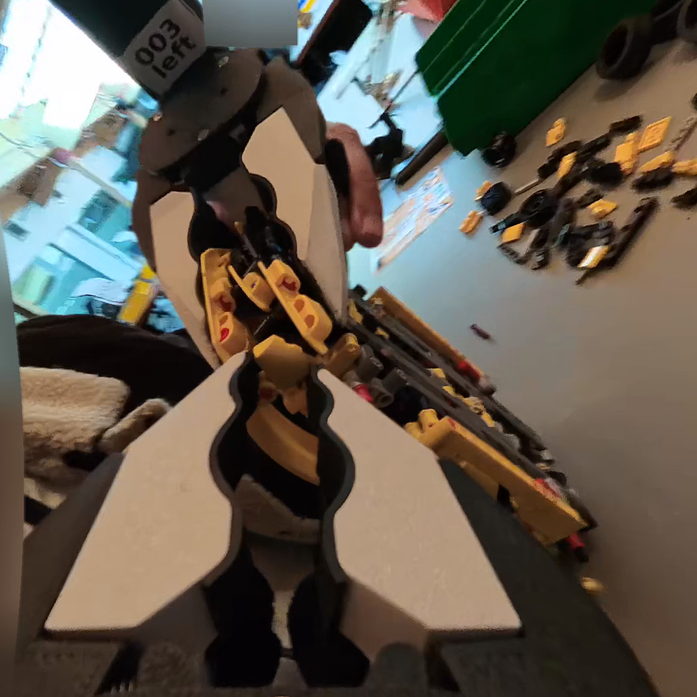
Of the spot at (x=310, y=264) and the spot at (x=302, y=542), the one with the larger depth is the spot at (x=302, y=542).
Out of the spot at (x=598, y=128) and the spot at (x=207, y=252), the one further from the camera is the spot at (x=598, y=128).
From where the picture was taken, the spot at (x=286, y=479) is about 39.0 cm away.
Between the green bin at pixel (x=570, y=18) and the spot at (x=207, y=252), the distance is 50.6 cm.
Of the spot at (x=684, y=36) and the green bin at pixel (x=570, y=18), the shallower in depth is the spot at (x=684, y=36).
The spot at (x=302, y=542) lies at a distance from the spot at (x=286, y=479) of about 5.7 cm.
